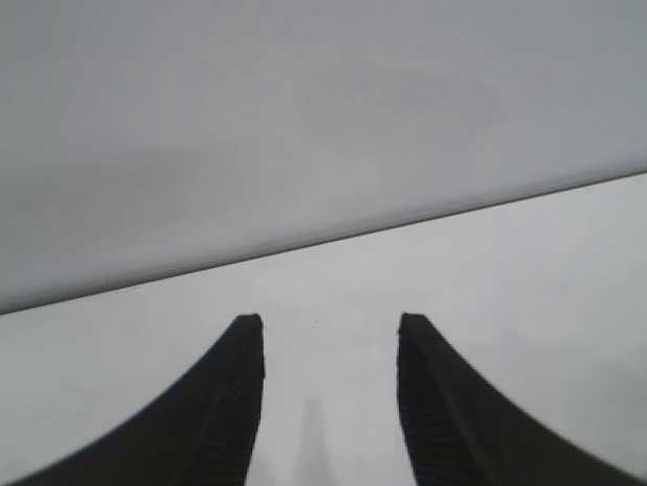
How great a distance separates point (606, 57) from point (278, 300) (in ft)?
0.686

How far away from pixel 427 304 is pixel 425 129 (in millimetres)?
94

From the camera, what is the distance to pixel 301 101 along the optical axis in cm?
23.8

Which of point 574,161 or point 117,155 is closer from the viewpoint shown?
point 117,155

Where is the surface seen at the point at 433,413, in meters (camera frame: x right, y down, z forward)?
(0.019, 0.029, 0.093)

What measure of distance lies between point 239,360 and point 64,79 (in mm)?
150

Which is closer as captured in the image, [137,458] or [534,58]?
[137,458]

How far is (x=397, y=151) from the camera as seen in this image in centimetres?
28.7

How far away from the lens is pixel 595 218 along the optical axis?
0.332 meters

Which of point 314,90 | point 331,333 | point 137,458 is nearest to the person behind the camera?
point 137,458

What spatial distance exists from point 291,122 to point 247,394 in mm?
168

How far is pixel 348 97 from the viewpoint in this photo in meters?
0.244

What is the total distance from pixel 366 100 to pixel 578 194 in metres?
0.173

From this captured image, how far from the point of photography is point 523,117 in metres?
0.292

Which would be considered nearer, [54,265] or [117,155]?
[117,155]

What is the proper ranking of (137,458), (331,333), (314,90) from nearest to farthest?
1. (137,458)
2. (314,90)
3. (331,333)

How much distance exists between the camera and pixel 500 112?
0.283 metres

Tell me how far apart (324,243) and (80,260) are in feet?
0.429

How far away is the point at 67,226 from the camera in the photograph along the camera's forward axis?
26.4cm

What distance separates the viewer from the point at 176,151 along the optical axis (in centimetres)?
24.3

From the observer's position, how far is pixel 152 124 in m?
0.226

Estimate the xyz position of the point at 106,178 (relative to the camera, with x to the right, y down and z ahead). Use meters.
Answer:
(-0.097, -0.029, 0.245)

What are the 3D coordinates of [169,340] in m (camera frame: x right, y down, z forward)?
(-0.077, 0.049, 0.275)
